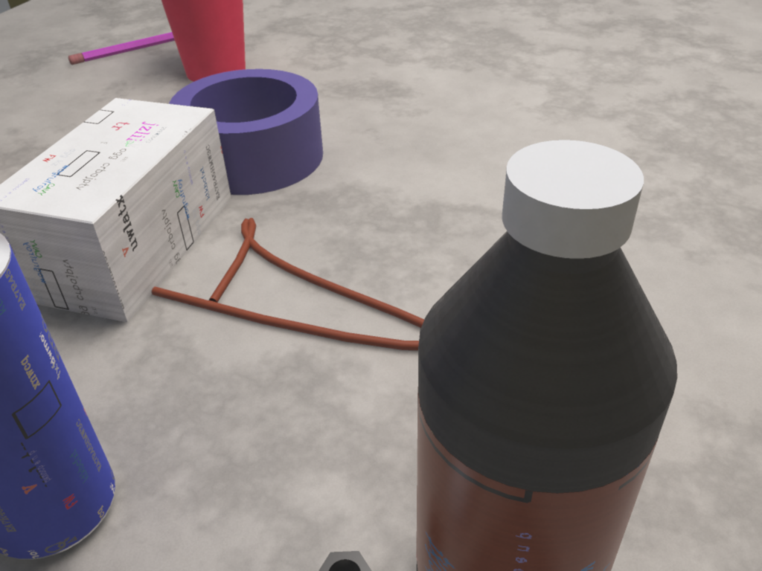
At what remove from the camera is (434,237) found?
44.7cm

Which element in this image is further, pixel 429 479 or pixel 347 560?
pixel 347 560

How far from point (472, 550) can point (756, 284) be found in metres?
0.284

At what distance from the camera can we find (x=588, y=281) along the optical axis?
6.30 inches

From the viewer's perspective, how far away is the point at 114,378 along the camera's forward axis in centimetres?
36.0

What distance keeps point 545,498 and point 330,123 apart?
0.444 meters

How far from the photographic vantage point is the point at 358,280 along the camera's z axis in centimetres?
41.6

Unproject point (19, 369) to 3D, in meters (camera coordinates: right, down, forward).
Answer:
(-0.119, 0.028, 0.231)

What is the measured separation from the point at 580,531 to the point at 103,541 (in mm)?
199

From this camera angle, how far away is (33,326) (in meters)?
0.236

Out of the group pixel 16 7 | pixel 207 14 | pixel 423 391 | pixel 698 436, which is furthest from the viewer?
pixel 16 7

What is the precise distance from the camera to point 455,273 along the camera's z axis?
418mm

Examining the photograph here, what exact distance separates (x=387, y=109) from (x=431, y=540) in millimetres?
432

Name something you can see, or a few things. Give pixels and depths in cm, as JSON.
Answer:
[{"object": "box", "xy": [114, 206], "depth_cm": 36.3}]

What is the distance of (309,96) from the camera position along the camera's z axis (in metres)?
0.502

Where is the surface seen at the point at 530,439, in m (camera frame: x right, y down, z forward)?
(0.036, 0.037, 0.167)

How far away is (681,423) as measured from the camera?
327mm

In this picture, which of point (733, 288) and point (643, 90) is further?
point (643, 90)
